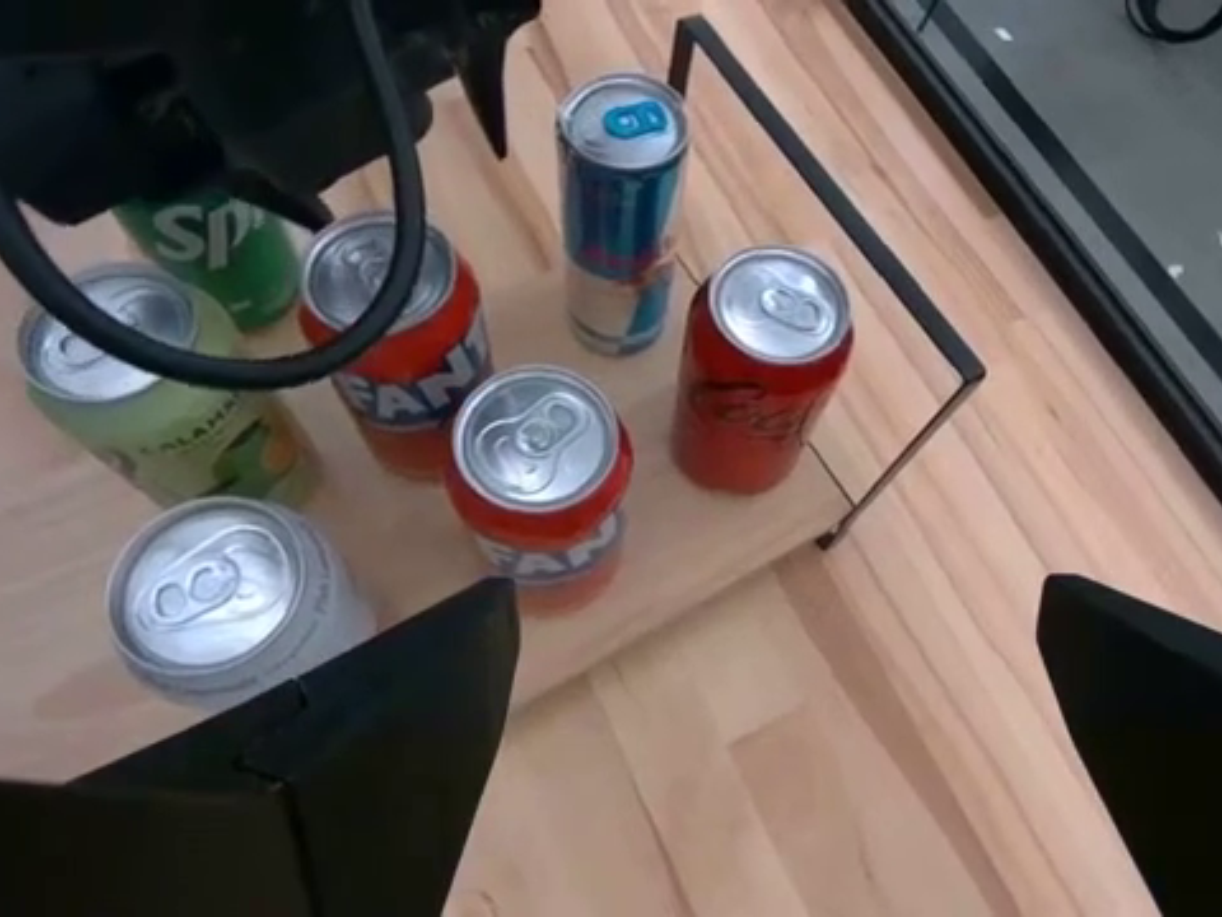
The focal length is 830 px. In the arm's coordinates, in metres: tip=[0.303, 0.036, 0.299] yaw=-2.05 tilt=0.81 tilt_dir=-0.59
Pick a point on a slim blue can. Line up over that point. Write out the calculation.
Slim blue can: at (622, 177)
Spot straight below the gripper: (660, 781)
Offset right in the image: about -0.031 m
Offset up in the image: about 0.207 m
Image right, in the arm's axes = (cos(yaw), sin(yaw)) = (cos(-2.05), sin(-2.05)) = (-0.461, -0.887)
Image up, in the arm's axes = (-sin(yaw), cos(yaw)) = (0.887, -0.461)
Move = offset right * image right + offset up * image up = -0.031 * (-0.461, -0.887) + 0.207 * (0.887, -0.461) = (0.198, -0.068) m
Goal = tip + move = (0.303, 0.036) + (0.198, -0.068) = (0.501, -0.032) m
Length of the move = sqrt(0.198^2 + (-0.068)^2) = 0.209 m
Lined up to begin with (within 0.02 m)? 0.209 >= 0.02, so no
